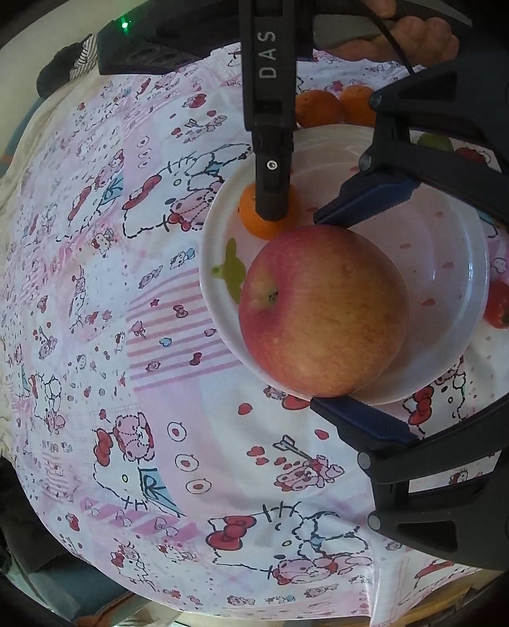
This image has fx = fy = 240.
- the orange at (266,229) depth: 155 millimeters
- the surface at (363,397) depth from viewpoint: 114 millimeters
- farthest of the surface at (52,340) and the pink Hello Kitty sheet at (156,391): the surface at (52,340)
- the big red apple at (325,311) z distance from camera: 75 millimeters
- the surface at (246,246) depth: 174 millimeters
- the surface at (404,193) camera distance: 62 millimeters
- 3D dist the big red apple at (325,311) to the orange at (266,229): 98 millimeters
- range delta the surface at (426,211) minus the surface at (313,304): 51 millimeters
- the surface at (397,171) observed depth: 55 millimeters
